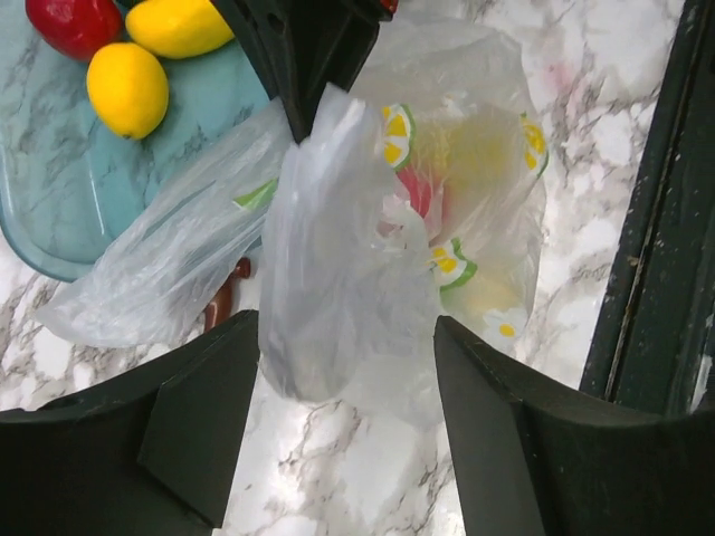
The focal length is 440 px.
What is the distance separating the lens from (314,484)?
368mm

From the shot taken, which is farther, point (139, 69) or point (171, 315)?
point (139, 69)

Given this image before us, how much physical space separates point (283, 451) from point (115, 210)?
278 millimetres

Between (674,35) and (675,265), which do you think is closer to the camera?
(675,265)

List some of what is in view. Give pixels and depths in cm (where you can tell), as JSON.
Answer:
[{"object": "red fruit", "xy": [73, 22], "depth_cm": 39.1}, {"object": "bag", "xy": [336, 257]}]

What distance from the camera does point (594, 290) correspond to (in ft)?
1.29

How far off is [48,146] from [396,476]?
1.512 ft

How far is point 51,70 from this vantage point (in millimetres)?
452

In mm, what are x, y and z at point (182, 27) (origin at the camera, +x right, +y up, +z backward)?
(-165, 228, -402)

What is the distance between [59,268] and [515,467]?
361 mm

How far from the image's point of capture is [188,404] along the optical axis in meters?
0.09

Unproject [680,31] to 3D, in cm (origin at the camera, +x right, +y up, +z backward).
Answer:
(32.4, 24.5, -43.9)

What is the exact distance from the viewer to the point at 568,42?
1.445 ft

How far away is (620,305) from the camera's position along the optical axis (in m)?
0.39

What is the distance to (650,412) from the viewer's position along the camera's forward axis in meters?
0.37

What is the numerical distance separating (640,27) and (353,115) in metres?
0.42

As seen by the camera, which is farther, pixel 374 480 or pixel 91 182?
pixel 91 182

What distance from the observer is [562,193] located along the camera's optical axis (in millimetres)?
410
